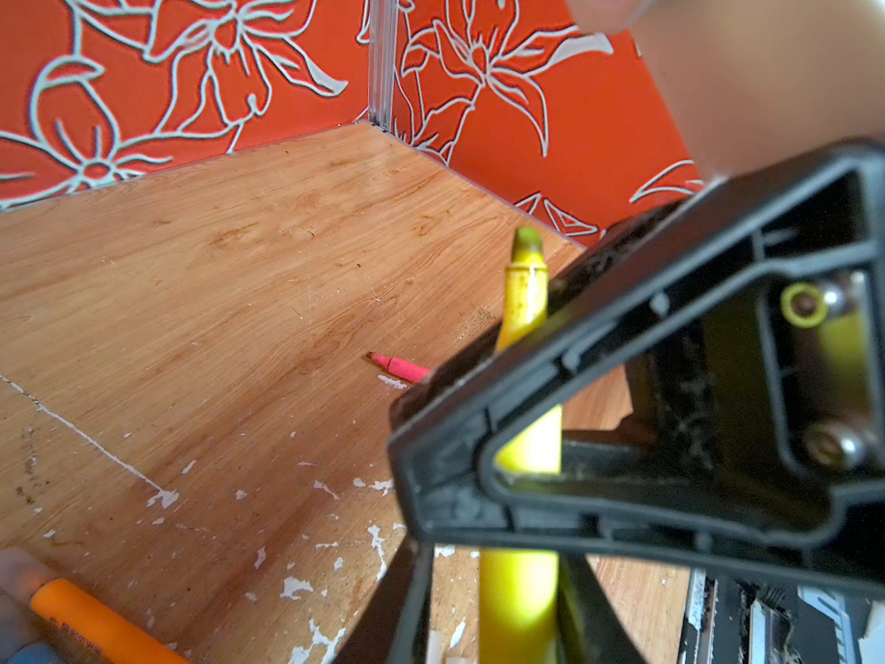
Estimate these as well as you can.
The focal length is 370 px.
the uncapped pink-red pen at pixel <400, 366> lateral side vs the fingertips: Left
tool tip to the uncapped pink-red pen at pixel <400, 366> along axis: 9.4 inches
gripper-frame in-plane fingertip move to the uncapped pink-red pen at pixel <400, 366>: Left 2.8 inches / down 4.3 inches
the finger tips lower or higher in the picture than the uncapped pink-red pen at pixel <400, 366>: Lower
